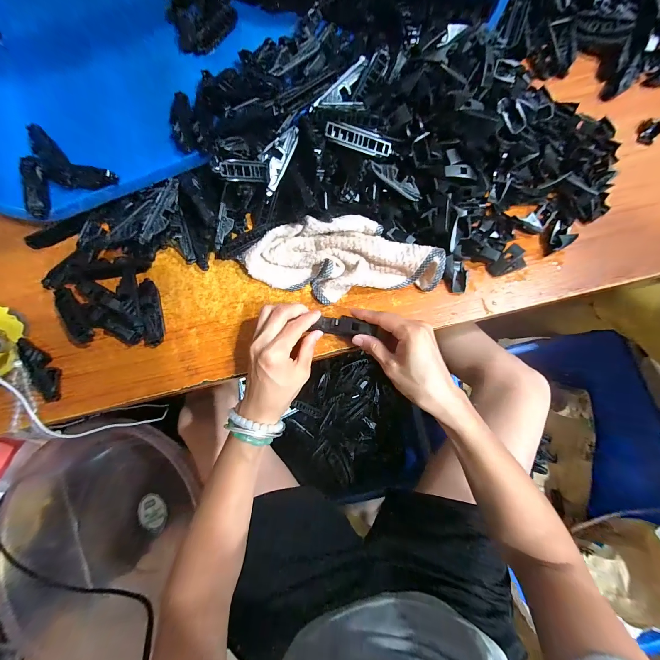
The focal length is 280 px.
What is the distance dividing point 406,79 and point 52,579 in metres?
0.975

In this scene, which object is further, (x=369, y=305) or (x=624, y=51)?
(x=624, y=51)

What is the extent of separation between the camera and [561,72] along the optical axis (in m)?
0.405

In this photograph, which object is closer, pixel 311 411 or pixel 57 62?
pixel 57 62

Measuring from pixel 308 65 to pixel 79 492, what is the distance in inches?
31.69

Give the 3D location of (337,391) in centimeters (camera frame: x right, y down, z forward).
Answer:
(1.7, 14.0, 64.4)

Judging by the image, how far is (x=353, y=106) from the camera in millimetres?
323

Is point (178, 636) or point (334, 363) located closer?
point (178, 636)

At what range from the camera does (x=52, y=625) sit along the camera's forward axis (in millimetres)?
522

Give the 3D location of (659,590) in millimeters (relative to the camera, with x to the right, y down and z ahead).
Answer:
(733, 580, 627)

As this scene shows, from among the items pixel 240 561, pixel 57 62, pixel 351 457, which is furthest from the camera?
pixel 351 457

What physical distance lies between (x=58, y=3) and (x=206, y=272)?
15.34 inches

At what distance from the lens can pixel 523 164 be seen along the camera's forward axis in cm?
34.5

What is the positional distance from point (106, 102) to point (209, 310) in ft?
1.314

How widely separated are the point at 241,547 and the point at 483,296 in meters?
0.394

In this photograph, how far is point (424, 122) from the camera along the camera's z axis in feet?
1.036

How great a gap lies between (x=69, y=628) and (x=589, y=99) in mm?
1266

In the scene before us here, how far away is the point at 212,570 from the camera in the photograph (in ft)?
0.855

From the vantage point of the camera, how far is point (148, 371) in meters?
0.324

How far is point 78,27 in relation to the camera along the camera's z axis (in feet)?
1.244

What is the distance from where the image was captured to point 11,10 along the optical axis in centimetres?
33.0

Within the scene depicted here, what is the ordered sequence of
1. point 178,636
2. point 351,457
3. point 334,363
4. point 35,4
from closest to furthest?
point 178,636 → point 35,4 → point 351,457 → point 334,363

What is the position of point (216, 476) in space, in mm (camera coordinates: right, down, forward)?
(-116, 150, 289)
